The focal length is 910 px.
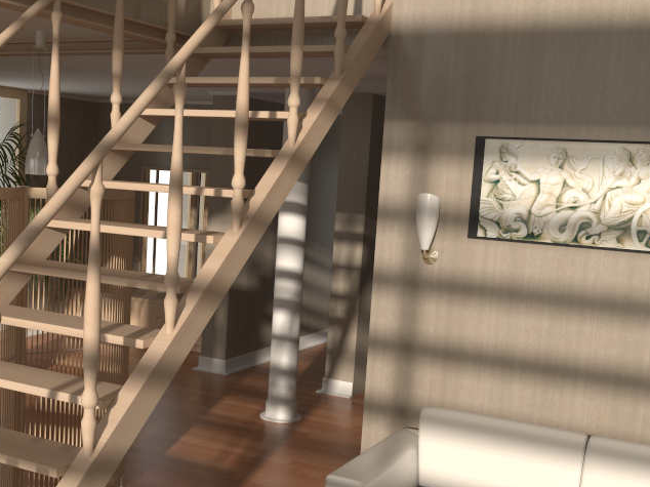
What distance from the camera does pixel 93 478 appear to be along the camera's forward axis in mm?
2750

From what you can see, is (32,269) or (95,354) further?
(32,269)

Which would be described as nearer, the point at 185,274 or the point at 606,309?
the point at 606,309

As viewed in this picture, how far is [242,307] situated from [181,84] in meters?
5.06

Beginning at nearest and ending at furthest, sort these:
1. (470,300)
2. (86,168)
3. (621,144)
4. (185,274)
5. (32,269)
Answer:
(86,168) < (32,269) < (621,144) < (470,300) < (185,274)

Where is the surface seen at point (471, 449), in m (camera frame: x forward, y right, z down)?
(4.05, 0.64, 0.91)

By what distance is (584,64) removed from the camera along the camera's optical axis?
425cm

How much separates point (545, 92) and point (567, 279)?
87 cm

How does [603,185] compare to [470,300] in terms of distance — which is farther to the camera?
[470,300]

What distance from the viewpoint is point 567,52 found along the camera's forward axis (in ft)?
14.0

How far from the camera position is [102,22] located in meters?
4.31

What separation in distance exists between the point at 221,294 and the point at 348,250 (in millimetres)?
3932

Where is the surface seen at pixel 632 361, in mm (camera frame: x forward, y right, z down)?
(4211, 1383, 536)

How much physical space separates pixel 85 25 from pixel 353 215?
3.39m

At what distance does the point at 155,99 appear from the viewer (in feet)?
14.5

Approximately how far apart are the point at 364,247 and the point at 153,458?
2.60m

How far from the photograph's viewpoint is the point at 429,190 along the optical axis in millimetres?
4577

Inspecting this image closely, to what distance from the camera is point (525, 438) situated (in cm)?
398

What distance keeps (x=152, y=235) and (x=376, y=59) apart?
6.61ft

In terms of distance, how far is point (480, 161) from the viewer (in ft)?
14.6

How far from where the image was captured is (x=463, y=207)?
14.8ft

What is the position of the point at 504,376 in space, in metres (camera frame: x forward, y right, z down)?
(4.46, 0.87, 0.65)

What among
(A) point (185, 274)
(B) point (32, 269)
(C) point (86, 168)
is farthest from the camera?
(A) point (185, 274)
